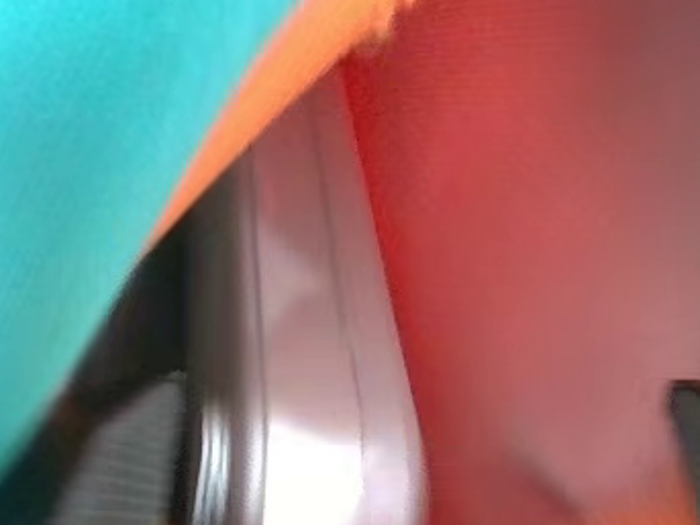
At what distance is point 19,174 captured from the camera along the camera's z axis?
0.07 metres

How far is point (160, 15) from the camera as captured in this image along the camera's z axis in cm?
6.9

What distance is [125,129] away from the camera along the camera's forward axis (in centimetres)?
7.1

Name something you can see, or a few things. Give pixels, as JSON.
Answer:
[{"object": "white box", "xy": [309, 409]}]

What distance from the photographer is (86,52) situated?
0.07 metres

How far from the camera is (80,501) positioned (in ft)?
0.22

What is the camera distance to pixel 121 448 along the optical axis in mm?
75

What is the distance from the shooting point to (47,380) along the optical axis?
2.83 inches

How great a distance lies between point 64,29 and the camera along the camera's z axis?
0.07m
